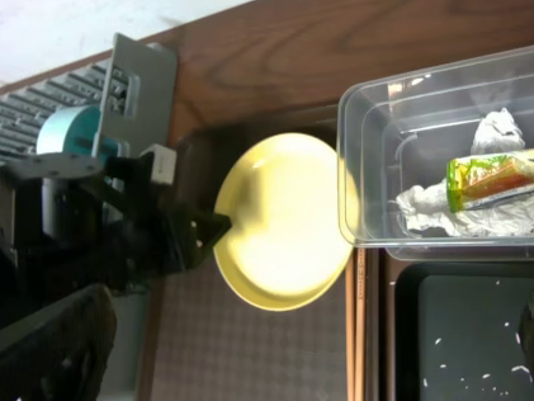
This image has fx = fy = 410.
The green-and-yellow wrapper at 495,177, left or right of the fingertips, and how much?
Right by 0.146 m
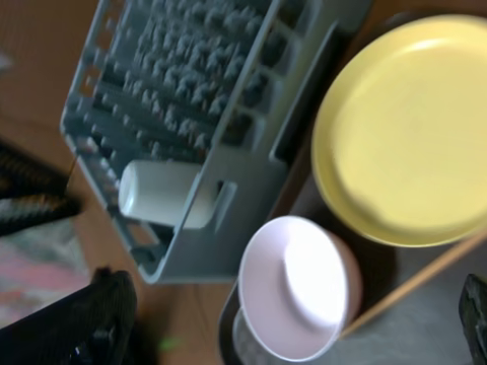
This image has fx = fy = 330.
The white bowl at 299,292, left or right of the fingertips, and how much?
Right by 0.005 m
